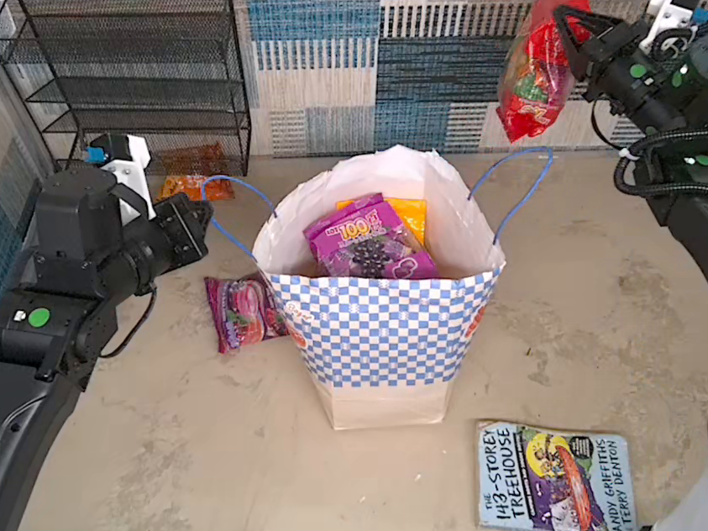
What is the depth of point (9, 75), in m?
1.099
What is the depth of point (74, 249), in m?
0.498
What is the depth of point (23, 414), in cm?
44.1
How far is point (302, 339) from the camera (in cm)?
78.7
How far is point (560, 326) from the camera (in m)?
1.009
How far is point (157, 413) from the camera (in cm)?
91.7
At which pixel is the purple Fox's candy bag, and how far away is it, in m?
(244, 314), 0.980 m
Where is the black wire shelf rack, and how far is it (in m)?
(161, 66), 1.117 m
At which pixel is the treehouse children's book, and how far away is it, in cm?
(532, 477), 83.0 cm
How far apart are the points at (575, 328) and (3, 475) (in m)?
0.836
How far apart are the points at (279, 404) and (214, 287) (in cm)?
21.4
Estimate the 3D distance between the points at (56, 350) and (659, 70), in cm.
63.8
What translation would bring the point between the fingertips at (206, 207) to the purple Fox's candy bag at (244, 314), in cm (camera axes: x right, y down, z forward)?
0.7, 15.9, 26.6
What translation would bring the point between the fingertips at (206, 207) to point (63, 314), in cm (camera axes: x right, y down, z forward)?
-6.0, 8.6, -23.7
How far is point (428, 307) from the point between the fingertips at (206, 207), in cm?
27.8
